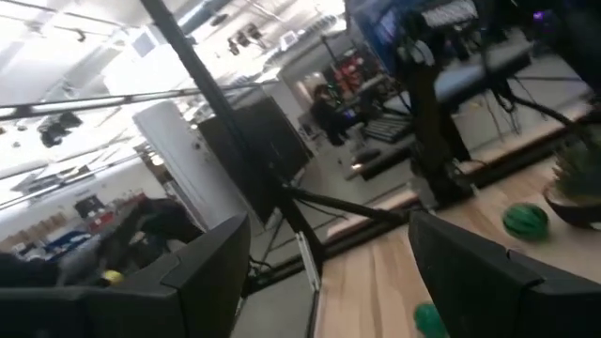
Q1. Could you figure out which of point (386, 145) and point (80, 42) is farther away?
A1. point (80, 42)

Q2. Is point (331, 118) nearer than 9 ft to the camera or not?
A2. no

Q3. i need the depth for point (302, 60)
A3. approx. 16 ft

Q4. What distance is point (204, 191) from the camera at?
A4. approx. 15 ft

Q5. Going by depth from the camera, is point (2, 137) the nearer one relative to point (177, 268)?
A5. no

